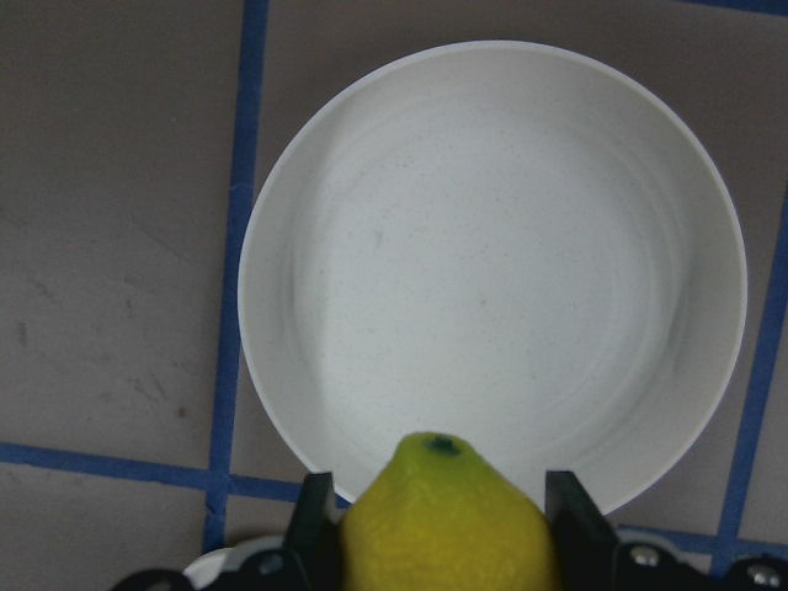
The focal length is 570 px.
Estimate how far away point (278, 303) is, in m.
0.238
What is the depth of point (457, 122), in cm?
23.3
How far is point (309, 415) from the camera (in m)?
0.241
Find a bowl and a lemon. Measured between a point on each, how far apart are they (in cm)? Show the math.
Bowl: pixel (494, 251), depth: about 24.3 cm
Lemon: pixel (438, 522), depth: about 12.1 cm
Gap in the image plane: about 7.4 cm
Depth gap = 24.3 - 12.1 = 12.2 cm
Distance = sqrt(gap in the image plane^2 + depth gap^2) = sqrt(7.4^2 + 12.2^2) = 14.3 cm
